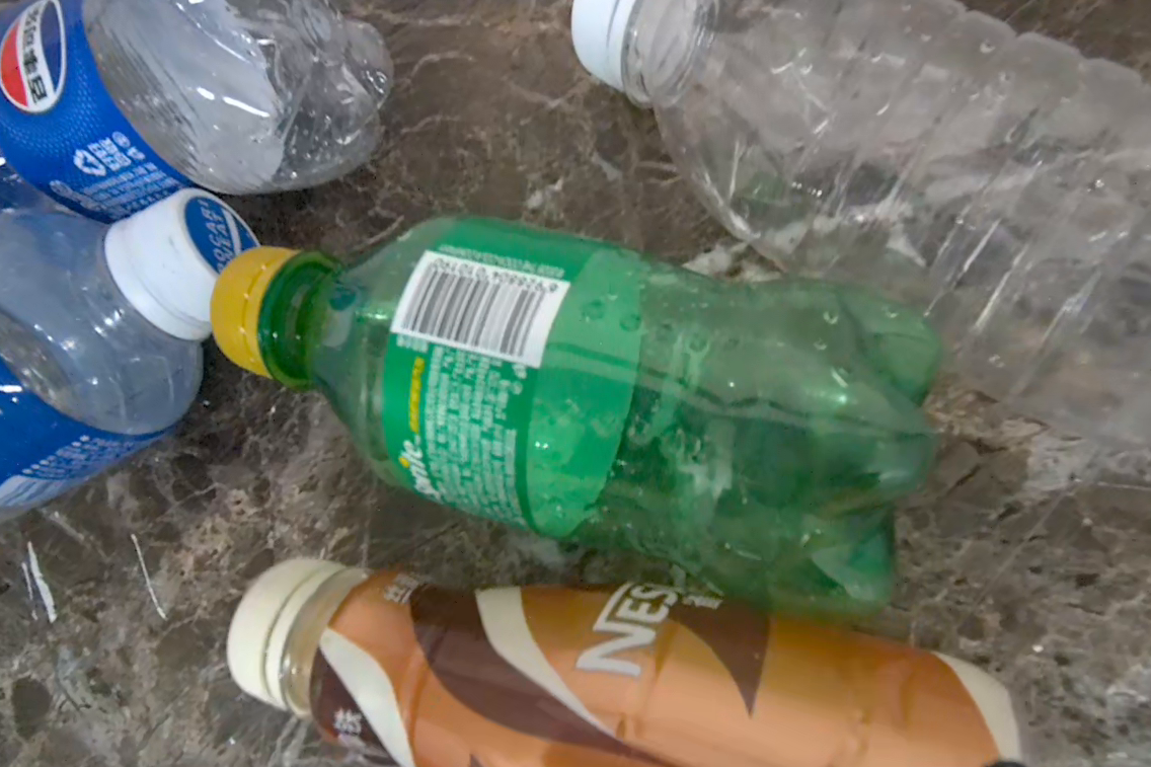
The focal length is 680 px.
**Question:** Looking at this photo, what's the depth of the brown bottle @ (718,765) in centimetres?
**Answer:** 10.9 cm

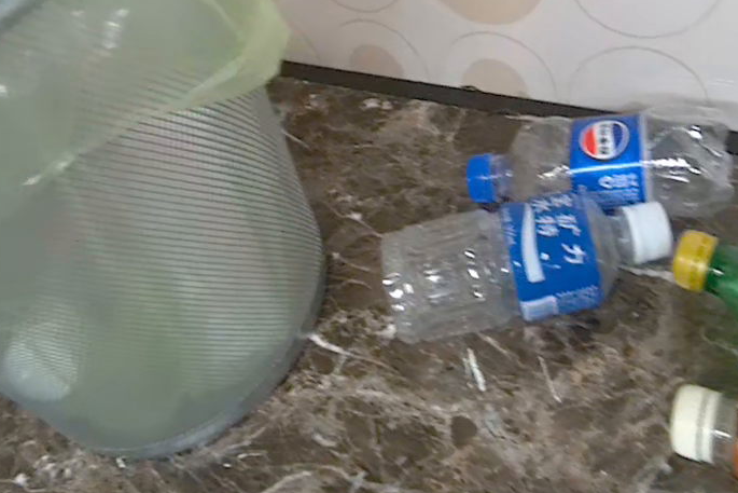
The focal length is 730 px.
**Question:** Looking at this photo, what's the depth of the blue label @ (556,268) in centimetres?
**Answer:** 38.9 cm

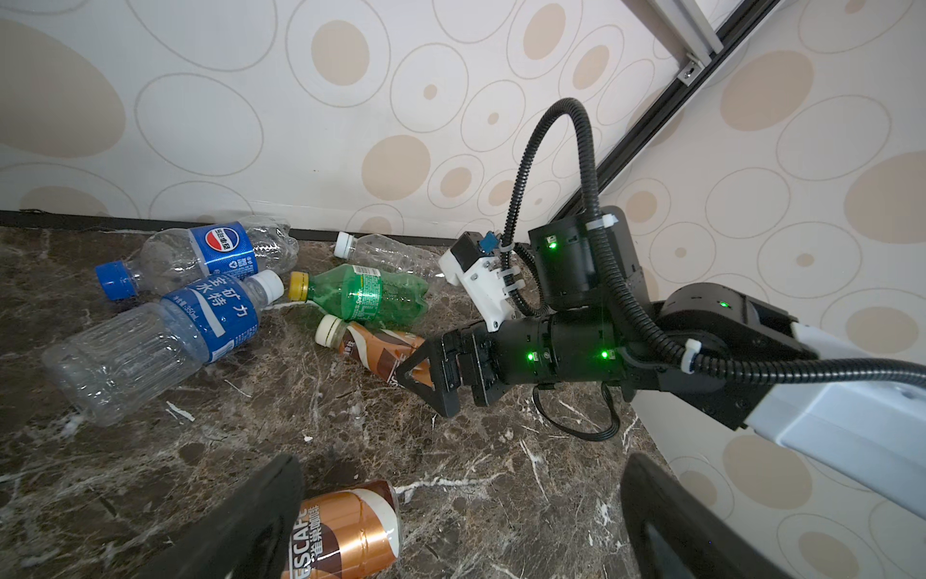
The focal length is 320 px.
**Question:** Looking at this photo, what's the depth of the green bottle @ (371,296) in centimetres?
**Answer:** 36.9 cm

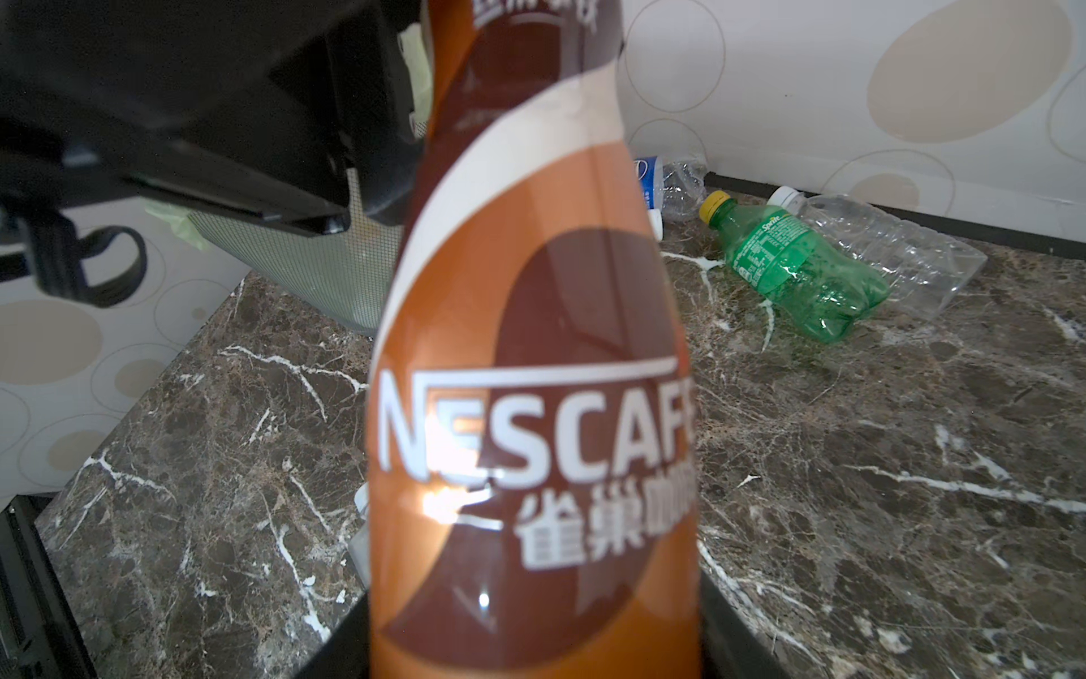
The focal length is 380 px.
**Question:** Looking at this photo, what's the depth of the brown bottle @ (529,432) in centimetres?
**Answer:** 4.5 cm

